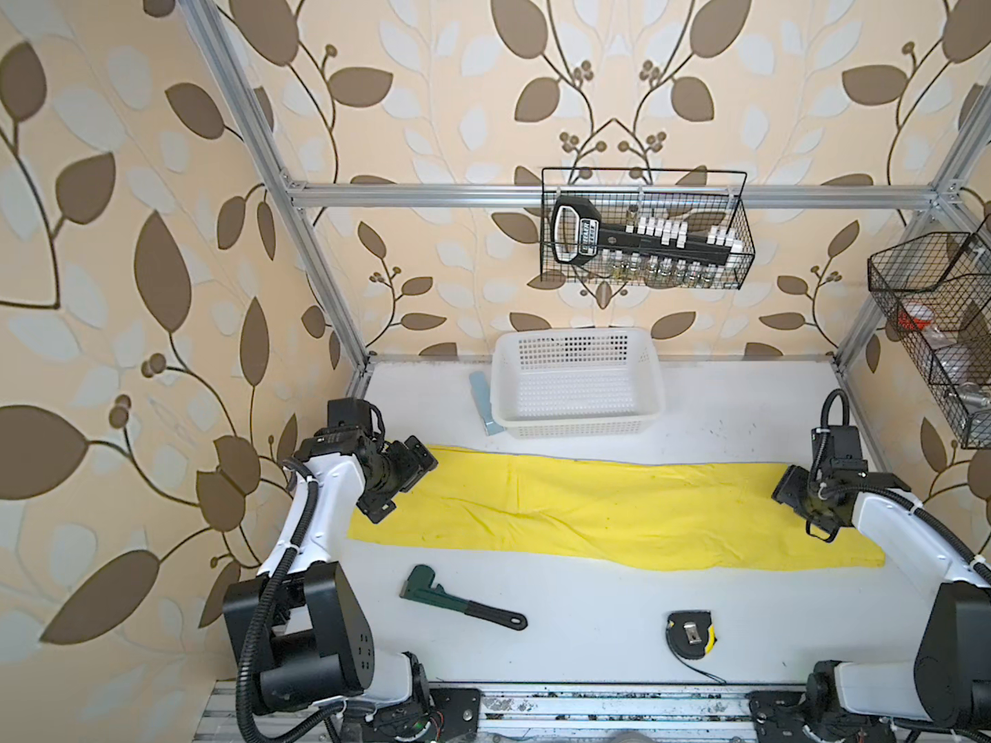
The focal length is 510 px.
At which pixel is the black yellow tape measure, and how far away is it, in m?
(692, 635), 0.803 m
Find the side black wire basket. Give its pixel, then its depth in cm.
(979, 319), 81.7 cm
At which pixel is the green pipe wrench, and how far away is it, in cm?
(421, 585), 86.7 cm
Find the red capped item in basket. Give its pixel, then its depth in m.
(915, 316), 0.821 m
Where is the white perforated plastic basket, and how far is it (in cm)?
(543, 382), 119.0 cm
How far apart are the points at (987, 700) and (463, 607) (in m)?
0.684
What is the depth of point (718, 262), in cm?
86.8
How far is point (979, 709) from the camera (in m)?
0.424
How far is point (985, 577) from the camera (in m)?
0.463
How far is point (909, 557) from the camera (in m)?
0.528
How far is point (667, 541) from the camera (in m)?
0.910
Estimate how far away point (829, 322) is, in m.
1.182
